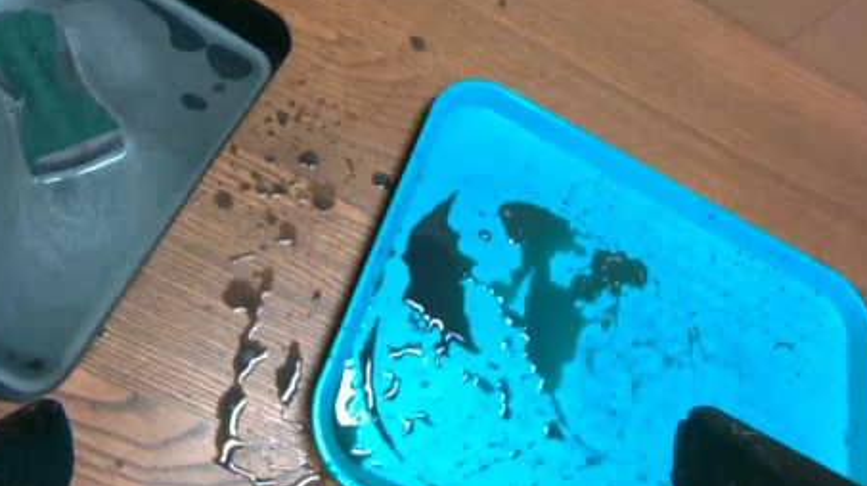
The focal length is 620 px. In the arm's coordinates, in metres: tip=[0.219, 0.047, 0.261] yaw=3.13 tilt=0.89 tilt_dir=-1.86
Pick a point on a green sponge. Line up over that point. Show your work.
Green sponge: at (46, 100)
Spot straight below the gripper: (207, 456)
Error right in the image ≈ -0.109 m
Error up in the image ≈ 0.181 m
Image right, in the arm's axes = (cos(yaw), sin(yaw)) = (cos(3.13), sin(3.13)) = (-1.000, 0.012)
Image up, in the arm's axes = (-sin(yaw), cos(yaw)) = (-0.012, -1.000)
Move = error right × image right + error up × image up = -0.109 × (-1.000, 0.012) + 0.181 × (-0.012, -1.000) = (0.107, -0.182) m
Goal = tip + move = (0.219, 0.047) + (0.107, -0.182) = (0.326, -0.135) m
Length of the move = √(0.107² + (-0.182)²) = 0.211 m
Already lined up (within 0.02 m)? 0.211 ≥ 0.02, so no
